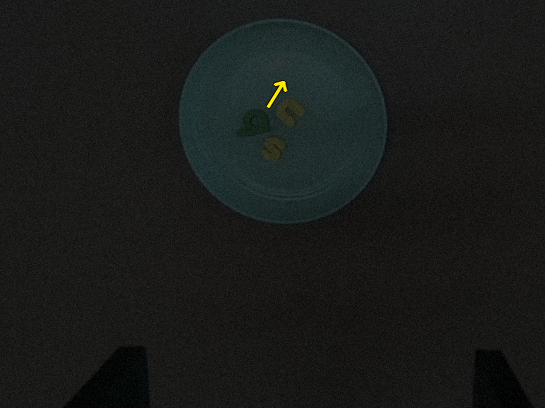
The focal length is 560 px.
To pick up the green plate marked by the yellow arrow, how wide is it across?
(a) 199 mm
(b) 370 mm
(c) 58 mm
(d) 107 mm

(a) 199 mm

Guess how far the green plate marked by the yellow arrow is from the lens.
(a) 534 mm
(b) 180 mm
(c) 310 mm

(a) 534 mm

